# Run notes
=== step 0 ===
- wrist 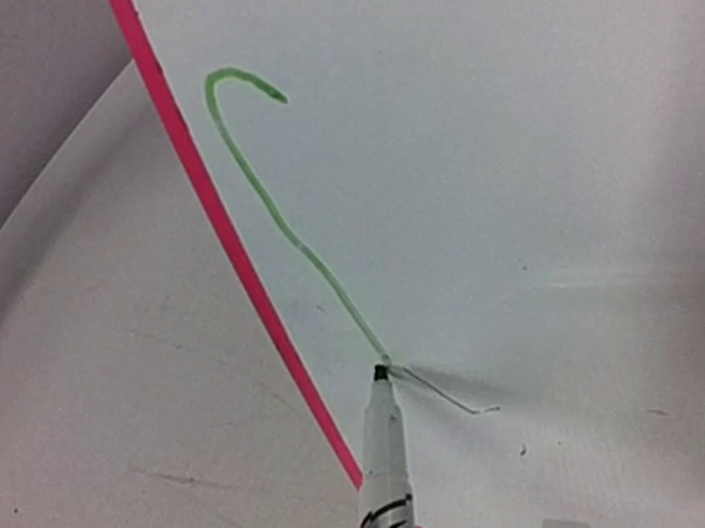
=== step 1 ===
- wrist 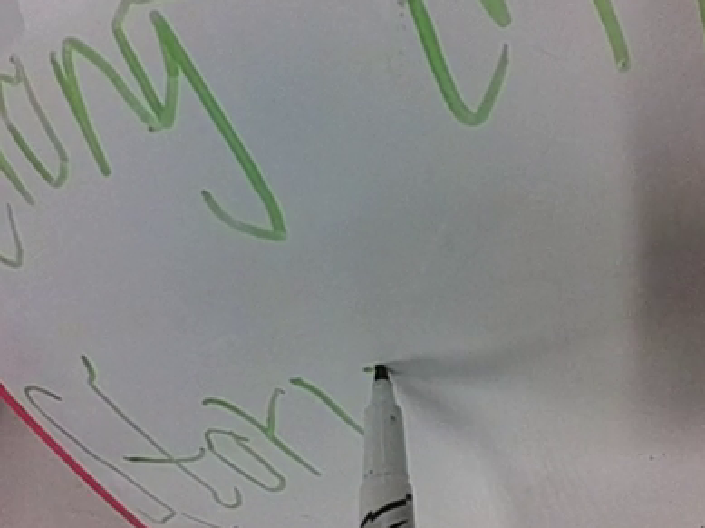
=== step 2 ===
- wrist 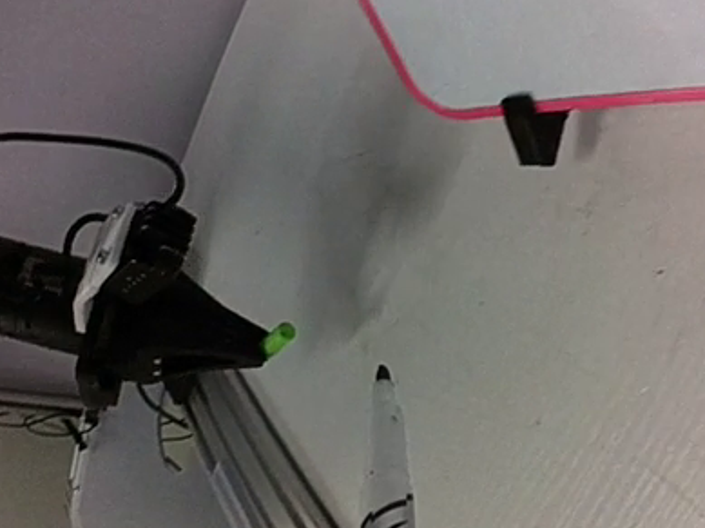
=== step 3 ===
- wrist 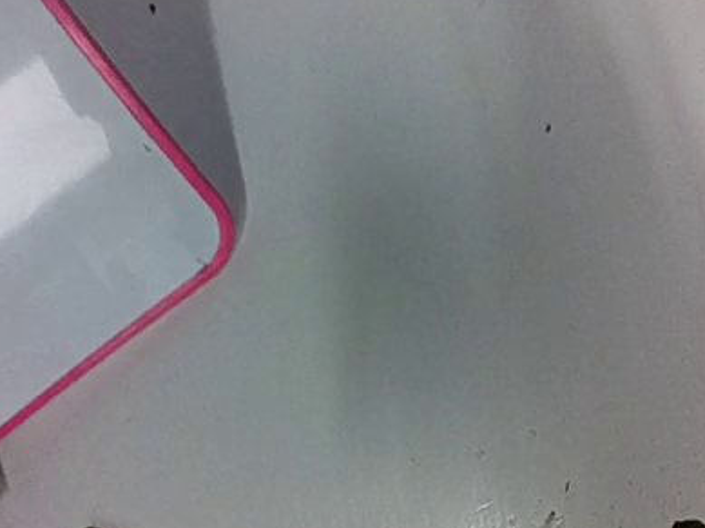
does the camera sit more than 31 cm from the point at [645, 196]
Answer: no
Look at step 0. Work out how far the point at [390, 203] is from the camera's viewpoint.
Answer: Somewhere near 11.2 cm.
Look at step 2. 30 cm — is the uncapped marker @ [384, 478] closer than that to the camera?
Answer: yes
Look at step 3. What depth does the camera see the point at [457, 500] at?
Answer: It's roughly 21.7 cm from the lens.
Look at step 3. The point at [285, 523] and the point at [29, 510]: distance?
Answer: 15.2 cm
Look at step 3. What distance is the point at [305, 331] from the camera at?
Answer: The camera is 24.6 cm from the point at [305, 331].
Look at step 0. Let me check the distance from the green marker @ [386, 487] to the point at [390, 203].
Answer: The distance is about 5.1 cm.
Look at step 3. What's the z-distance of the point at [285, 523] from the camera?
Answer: Somewhere near 23.7 cm.
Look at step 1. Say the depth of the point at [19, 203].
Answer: It's roughly 14.3 cm from the lens.
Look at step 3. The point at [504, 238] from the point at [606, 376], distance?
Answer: Around 6.3 cm, point to point.
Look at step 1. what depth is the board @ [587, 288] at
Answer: 12.0 cm, roughly.
